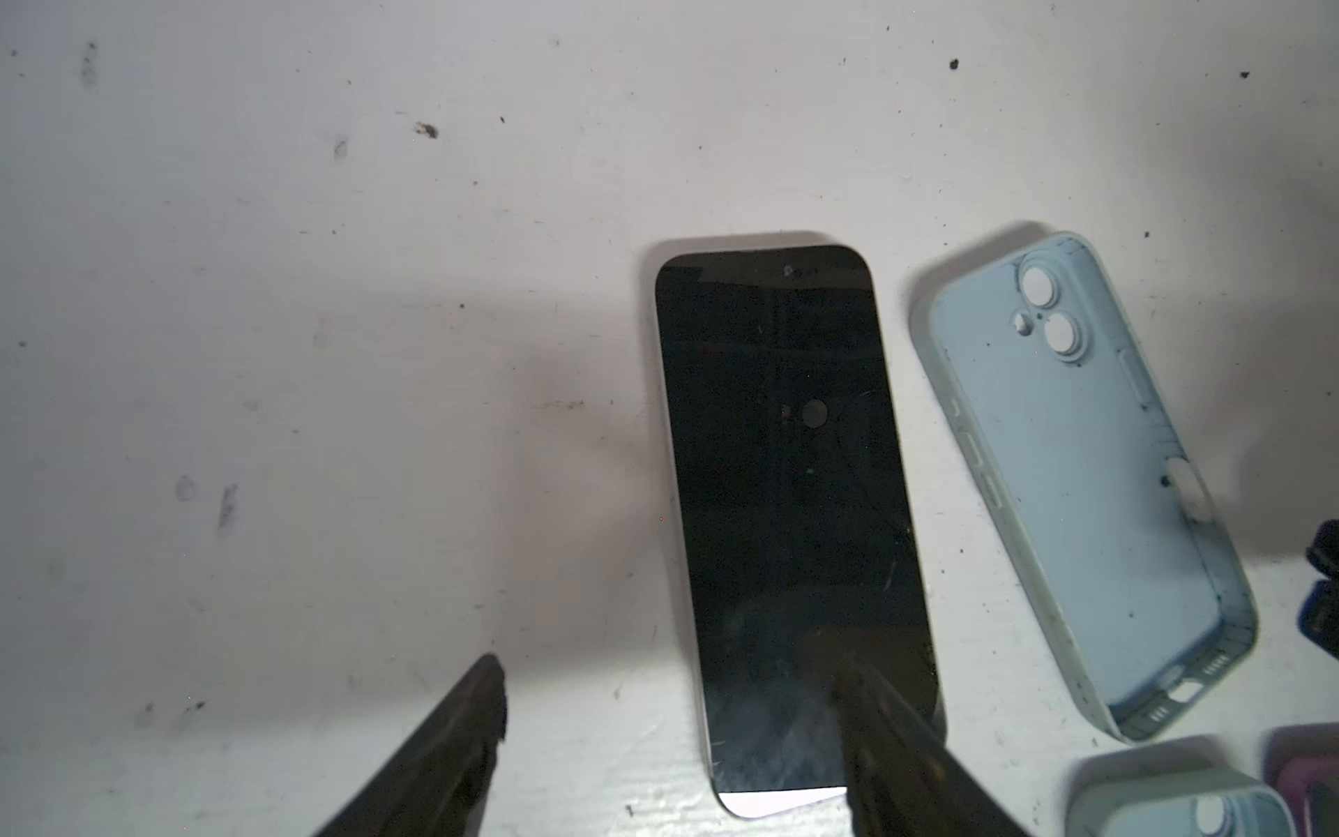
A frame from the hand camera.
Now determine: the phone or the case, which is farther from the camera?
the case
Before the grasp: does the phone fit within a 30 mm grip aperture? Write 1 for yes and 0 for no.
0
